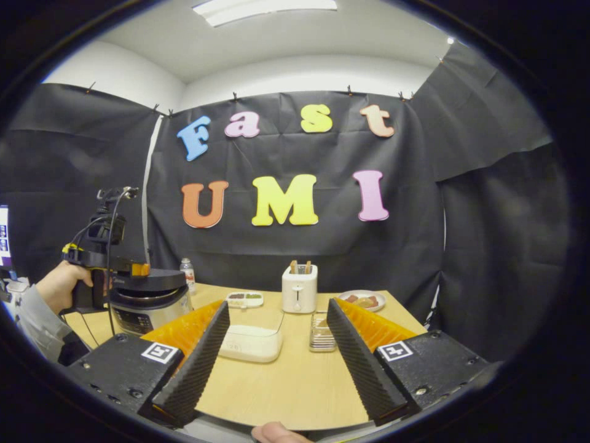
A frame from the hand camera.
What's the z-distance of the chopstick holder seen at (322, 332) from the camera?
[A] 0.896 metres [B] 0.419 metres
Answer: B
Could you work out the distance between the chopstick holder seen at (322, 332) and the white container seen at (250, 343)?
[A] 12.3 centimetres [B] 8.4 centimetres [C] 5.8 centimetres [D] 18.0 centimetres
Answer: D
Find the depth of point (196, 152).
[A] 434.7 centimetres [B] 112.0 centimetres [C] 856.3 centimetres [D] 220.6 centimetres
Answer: B
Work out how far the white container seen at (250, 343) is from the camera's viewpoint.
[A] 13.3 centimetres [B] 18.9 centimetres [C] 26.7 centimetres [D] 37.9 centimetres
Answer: D
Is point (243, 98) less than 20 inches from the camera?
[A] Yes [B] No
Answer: B
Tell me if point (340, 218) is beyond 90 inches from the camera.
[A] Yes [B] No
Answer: B
